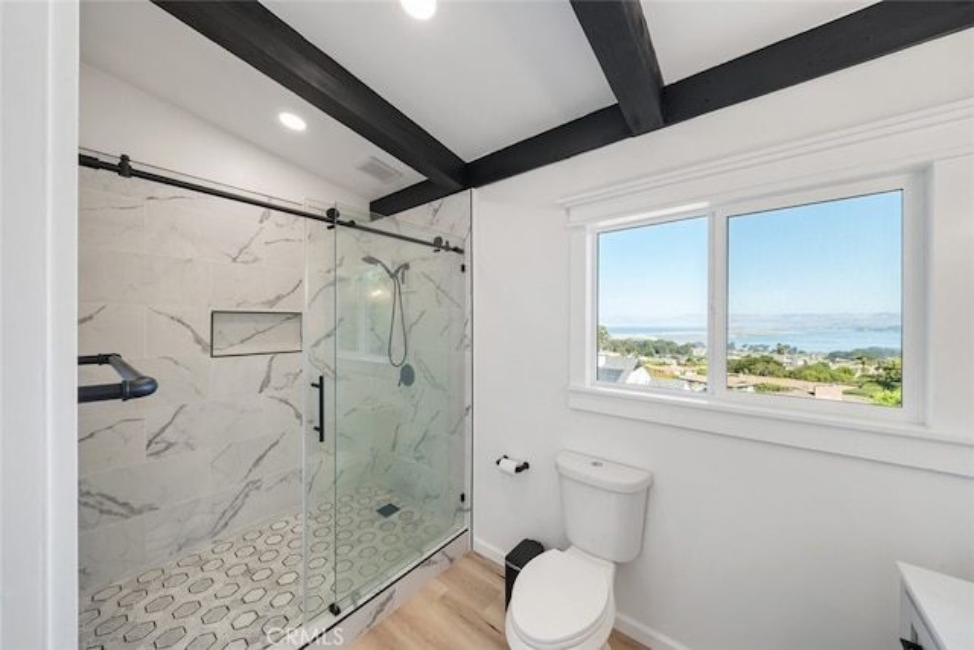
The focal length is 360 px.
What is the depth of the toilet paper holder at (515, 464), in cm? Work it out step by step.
Opposite edges: (496, 459), (528, 469)
Physical size ≈ 18.2 cm
Size in the image = √((528 - 496)² + (469 - 459)²) = 34 px
Distance = focal length × physical size / size in the image = 360 × 18.2 / 34 = 192.7 cm
